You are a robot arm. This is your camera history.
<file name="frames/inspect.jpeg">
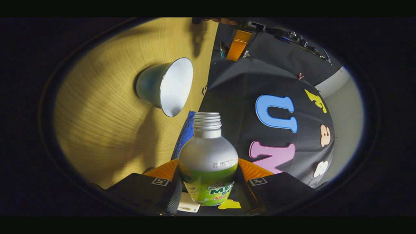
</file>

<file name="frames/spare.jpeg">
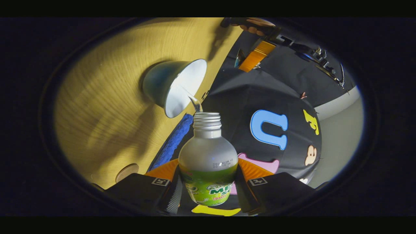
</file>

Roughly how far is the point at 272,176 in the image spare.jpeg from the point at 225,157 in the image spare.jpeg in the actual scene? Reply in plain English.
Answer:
distance from the point at 272,176 in the image spare.jpeg to the point at 225,157 in the image spare.jpeg is roughly 5.6 centimeters
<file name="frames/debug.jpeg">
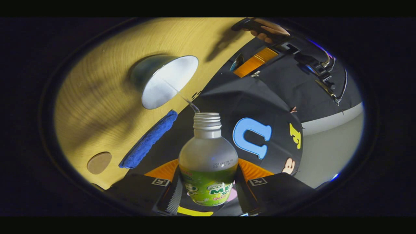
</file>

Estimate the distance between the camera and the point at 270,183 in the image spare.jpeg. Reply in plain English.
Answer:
The point at 270,183 in the image spare.jpeg sits 6.4 centimeters from the camera.
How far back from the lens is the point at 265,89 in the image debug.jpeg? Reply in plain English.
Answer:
The camera is separated from the point at 265,89 in the image debug.jpeg by 59.8 centimeters.
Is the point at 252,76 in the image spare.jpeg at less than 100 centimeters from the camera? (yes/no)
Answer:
yes
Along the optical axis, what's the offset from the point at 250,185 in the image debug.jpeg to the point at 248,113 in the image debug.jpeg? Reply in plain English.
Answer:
Behind the point at 250,185 in the image debug.jpeg, at a greater camera distance, sits the point at 248,113 in the image debug.jpeg, by 55.4 centimeters.
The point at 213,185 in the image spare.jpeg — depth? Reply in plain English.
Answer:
The point at 213,185 in the image spare.jpeg appears at a camera distance of 9.1 centimeters.
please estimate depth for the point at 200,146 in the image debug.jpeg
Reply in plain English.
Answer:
The distance from the camera to the point at 200,146 in the image debug.jpeg comes out to 9.5 centimeters.
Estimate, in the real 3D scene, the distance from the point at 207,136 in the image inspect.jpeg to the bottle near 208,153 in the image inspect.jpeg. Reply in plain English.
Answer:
The 3D distance between the point at 207,136 in the image inspect.jpeg and the bottle near 208,153 in the image inspect.jpeg comes to 2.0 centimeters.
